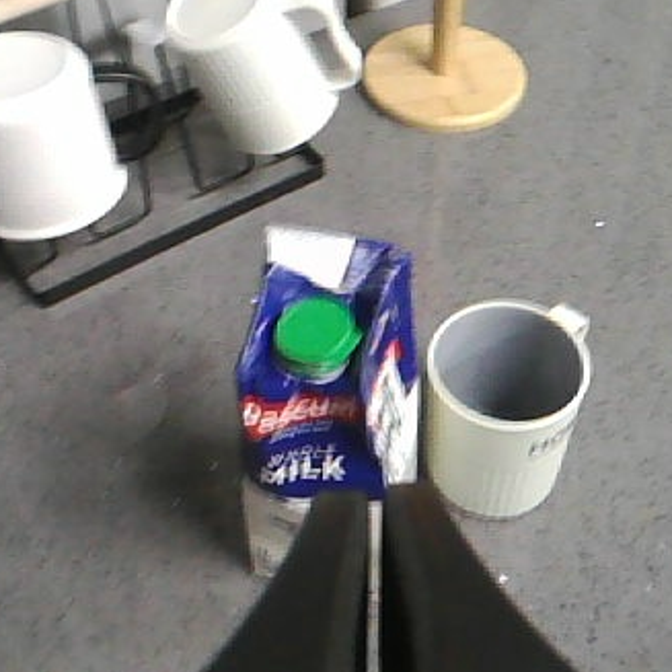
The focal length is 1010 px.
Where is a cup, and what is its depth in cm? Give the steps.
Position in the image: (508, 377)
Edges: (504, 517), (510, 301)
Size in the image = √((510 - 504)² + (517 - 301)²) = 216 px
Actual size ≈ 11.9 cm
Depth = focal length · actual size / size in the image = 1010 · 11.9 / 216 = 55.6 cm
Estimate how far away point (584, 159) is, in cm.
75.3
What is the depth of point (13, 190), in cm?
57.2
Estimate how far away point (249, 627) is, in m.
0.083
